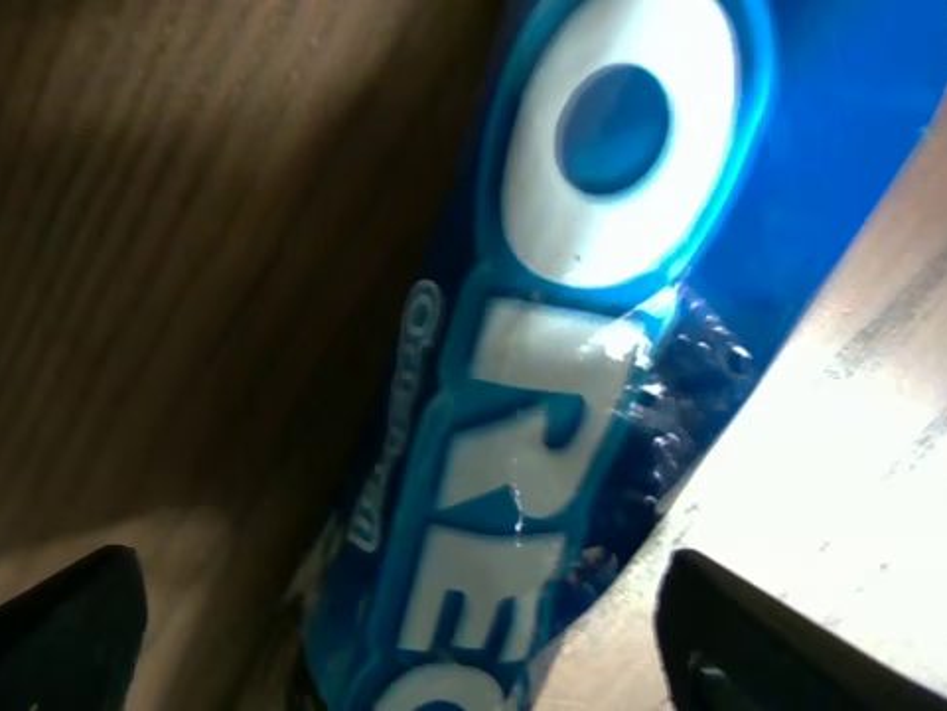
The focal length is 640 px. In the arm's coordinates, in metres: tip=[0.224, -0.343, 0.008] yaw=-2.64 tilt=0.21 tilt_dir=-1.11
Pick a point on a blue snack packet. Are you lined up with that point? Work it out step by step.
Blue snack packet: pixel (703, 125)
Going straight down, the gripper lands at: (390, 530)
Offset right in the image ≈ 0.024 m
Offset up in the image ≈ 0.061 m
Image right, in the arm's axes = (cos(yaw), sin(yaw)) = (cos(-2.64), sin(-2.64)) = (-0.877, -0.481)
Image up, in the arm's axes = (-sin(yaw), cos(yaw)) = (0.481, -0.877)
Move = offset right × image right + offset up × image up = 0.024 × (-0.877, -0.481) + 0.061 × (0.481, -0.877) = (0.008, -0.065) m
New position = tip + move = (0.224, -0.343) + (0.008, -0.065) = (0.232, -0.408) m
Distance to move = √(0.008² + (-0.065)²) = 0.065 m
Lined up (within 0.02 m)? 0.065 ≥ 0.02, so no
